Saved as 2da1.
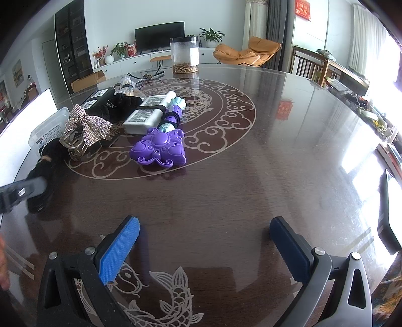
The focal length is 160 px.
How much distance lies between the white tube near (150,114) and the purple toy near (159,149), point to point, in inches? 3.1in
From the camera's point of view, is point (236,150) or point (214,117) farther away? point (214,117)
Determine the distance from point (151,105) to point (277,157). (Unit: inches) 7.5in
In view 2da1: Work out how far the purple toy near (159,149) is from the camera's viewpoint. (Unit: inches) 5.6in
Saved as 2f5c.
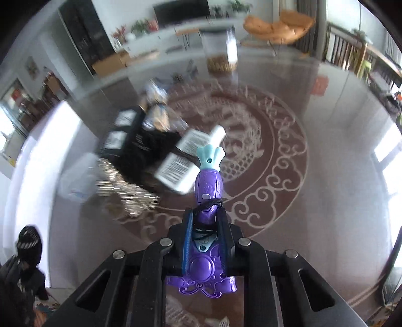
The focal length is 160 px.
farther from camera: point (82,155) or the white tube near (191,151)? point (82,155)
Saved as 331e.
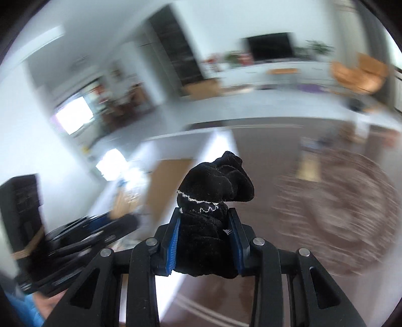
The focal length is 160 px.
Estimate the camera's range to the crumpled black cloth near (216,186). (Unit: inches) 4.5in
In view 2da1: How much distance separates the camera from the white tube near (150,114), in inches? 7.5in
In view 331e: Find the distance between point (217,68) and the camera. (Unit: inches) 102.4in
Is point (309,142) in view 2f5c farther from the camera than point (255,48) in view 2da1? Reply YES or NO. NO
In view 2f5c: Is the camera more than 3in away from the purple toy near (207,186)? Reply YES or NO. YES
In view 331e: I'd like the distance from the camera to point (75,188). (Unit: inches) 64.7in
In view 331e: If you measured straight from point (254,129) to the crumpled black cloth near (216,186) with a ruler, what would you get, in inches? 19.1in
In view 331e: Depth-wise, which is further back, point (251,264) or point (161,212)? point (161,212)
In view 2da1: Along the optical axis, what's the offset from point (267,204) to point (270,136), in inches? 2.5in
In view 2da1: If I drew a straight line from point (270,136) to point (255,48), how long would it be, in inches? 95.3in
